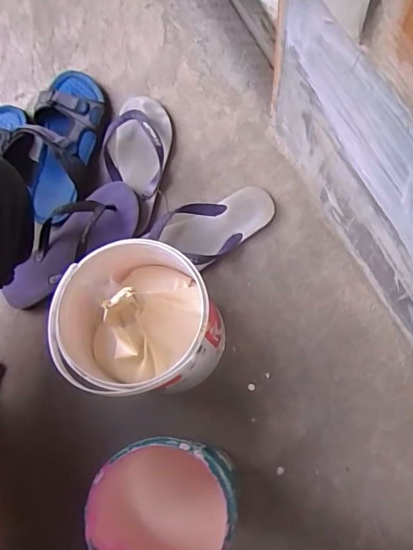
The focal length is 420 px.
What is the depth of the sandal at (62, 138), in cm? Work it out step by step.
Edges: (82, 72), (35, 221)
True span ≈ 26.9 cm
Span in pixels = √((82 - 35)² + (221 - 72)²) = 156 px
Distance = focal length · true span / span in pixels = 420 · 26.9 / 156 = 72.4 cm
